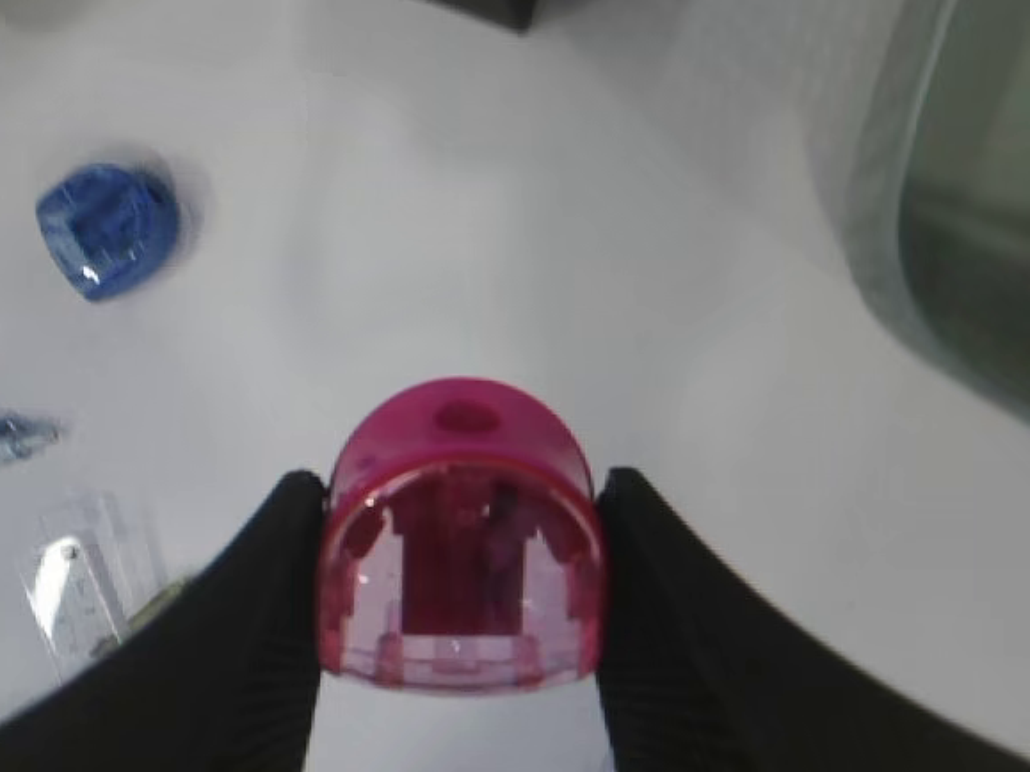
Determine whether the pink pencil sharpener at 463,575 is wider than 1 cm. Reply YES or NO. YES.
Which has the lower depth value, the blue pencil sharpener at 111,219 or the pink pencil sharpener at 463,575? pink pencil sharpener
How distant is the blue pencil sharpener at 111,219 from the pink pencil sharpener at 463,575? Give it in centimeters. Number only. 22.2
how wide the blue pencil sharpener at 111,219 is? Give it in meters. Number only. 0.043
